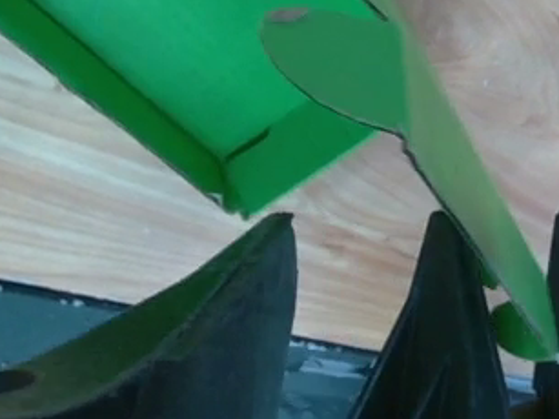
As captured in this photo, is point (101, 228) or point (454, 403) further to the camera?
point (101, 228)

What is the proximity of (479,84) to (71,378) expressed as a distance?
0.848ft

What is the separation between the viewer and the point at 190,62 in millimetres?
247

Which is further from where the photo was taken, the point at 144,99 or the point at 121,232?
the point at 121,232

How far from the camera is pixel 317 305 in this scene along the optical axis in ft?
1.293

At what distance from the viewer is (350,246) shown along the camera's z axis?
36.6 centimetres

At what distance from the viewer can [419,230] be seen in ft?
1.235

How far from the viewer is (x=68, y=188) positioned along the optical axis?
275 millimetres

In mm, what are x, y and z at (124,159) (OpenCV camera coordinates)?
(-49, -17, 274)

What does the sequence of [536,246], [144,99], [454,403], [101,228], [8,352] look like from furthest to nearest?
[536,246] > [8,352] > [101,228] > [144,99] > [454,403]

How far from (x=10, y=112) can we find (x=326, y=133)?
9.6 cm

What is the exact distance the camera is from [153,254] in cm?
31.8

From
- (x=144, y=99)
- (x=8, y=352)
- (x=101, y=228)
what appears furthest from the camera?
(x=8, y=352)

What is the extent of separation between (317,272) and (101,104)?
6.66 inches

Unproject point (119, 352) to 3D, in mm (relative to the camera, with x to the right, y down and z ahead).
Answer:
(-16, 14, 87)

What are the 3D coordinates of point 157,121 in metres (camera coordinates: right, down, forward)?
(-0.036, -0.028, 0.252)

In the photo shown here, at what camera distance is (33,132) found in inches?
9.93

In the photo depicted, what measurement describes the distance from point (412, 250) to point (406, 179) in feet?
0.193

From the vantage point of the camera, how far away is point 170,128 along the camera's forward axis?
259mm

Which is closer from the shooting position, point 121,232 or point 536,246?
point 121,232

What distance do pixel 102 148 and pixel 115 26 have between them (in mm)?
51

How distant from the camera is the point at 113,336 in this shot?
0.093 meters

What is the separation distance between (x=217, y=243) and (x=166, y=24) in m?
0.115
